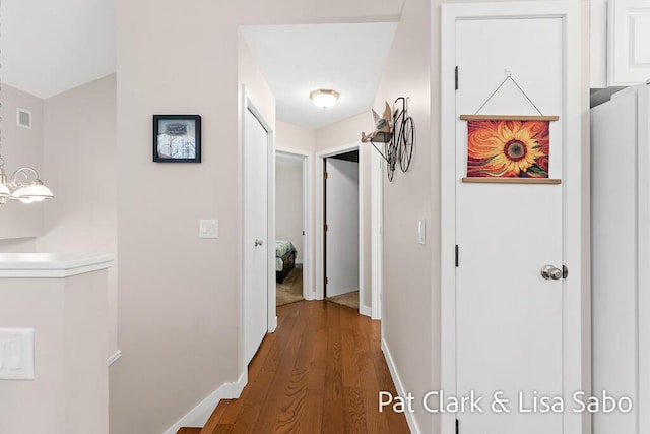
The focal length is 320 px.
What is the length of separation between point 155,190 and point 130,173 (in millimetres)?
201

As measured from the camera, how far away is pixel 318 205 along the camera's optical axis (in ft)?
14.2

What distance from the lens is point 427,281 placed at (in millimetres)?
1445

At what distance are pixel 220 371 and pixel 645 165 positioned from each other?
2.37 m

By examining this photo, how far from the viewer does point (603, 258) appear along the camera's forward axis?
53.4 inches

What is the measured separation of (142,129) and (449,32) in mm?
1872

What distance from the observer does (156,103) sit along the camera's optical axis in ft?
6.87

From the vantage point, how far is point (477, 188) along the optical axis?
138 cm

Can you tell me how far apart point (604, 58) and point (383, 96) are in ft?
5.27

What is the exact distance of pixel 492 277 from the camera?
1.38 meters

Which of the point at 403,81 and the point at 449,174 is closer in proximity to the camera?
the point at 449,174

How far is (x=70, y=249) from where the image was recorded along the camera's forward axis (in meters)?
3.20

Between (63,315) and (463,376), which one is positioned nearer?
(63,315)

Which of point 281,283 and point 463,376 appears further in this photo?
point 281,283

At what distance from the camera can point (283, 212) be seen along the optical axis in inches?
290

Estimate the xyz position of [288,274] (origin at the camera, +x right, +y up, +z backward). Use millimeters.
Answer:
(-666, -1070, -5984)

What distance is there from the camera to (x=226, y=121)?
2.09 m

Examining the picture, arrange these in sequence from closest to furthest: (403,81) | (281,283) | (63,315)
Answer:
1. (63,315)
2. (403,81)
3. (281,283)

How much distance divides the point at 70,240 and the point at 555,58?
13.3ft

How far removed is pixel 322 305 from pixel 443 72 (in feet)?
10.9

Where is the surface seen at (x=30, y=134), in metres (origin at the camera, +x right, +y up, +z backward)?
(-2.80, 0.78, -3.08)

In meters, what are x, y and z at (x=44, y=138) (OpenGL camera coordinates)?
(-2.78, 0.77, -3.21)

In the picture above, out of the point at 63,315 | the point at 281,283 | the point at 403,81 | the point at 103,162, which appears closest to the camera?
the point at 63,315
